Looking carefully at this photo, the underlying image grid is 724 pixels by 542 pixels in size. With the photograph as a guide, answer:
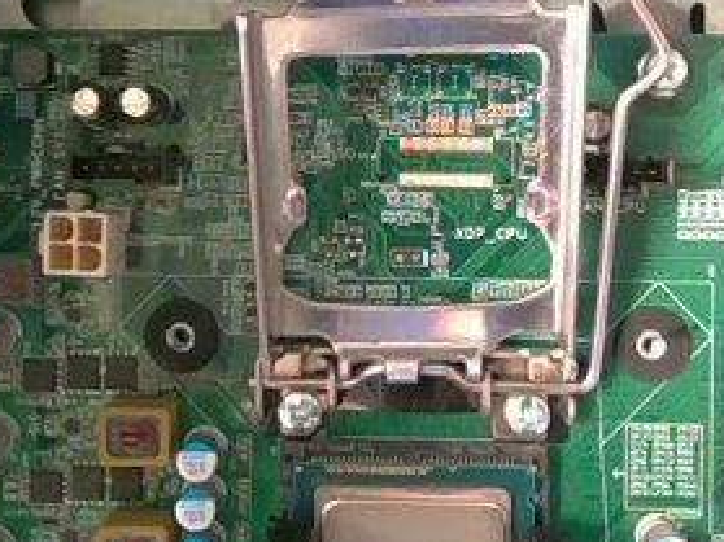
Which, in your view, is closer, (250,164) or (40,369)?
(250,164)

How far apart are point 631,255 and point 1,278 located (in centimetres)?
10.1

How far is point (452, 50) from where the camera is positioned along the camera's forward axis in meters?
0.139

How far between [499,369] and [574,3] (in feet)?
0.190

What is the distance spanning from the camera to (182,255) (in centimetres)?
16.5

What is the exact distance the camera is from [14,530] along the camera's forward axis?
0.169m

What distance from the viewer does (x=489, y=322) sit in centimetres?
16.0

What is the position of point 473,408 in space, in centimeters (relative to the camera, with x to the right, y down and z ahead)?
(1.7, 2.1, 16.3)

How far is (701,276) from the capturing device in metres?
0.165

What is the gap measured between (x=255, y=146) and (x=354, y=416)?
4.8cm

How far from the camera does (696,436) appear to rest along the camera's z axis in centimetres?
16.7

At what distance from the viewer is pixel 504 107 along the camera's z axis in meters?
0.163

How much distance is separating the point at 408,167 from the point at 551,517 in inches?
2.37

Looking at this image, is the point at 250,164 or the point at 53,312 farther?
the point at 53,312

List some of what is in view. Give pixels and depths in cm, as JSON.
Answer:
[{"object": "socket", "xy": [406, 460], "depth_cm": 16.2}]

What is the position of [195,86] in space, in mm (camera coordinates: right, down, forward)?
(-27, -30, 163)

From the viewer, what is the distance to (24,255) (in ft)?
0.540
